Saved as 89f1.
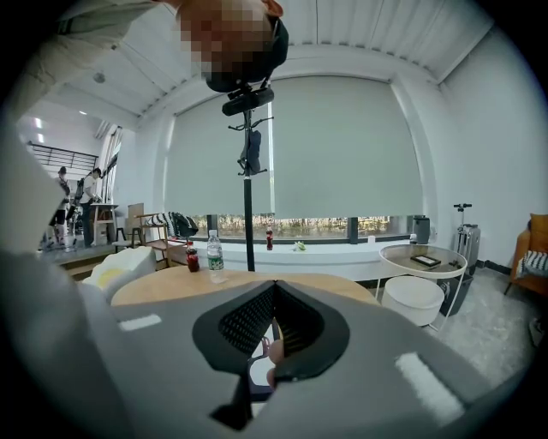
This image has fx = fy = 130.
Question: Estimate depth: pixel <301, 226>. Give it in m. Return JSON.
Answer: {"estimate_m": 1.39}

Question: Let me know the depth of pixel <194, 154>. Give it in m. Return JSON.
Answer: {"estimate_m": 1.49}

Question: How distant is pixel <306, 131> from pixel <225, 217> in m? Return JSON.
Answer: {"estimate_m": 1.38}

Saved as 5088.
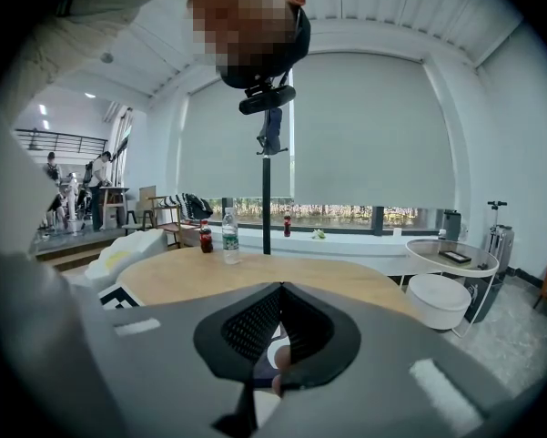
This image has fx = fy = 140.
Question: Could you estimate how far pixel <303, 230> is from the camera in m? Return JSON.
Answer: {"estimate_m": 1.35}

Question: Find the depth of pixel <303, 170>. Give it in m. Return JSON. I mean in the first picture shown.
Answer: {"estimate_m": 1.23}

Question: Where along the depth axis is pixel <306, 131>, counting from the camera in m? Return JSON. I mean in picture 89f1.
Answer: {"estimate_m": 1.21}

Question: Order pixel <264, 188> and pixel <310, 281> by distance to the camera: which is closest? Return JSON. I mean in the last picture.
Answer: {"estimate": "pixel <310, 281>"}

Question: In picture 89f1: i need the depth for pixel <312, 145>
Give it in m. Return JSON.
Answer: {"estimate_m": 1.20}

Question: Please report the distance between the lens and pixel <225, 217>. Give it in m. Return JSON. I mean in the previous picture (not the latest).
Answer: {"estimate_m": 1.57}

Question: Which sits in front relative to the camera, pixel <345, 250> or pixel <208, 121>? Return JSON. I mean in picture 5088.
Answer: {"estimate": "pixel <345, 250>"}

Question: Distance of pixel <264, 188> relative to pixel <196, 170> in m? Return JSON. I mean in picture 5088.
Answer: {"estimate_m": 1.37}

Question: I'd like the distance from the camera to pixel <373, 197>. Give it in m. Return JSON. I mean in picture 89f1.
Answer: {"estimate_m": 1.09}

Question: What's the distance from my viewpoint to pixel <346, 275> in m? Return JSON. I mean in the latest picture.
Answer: {"estimate_m": 0.42}

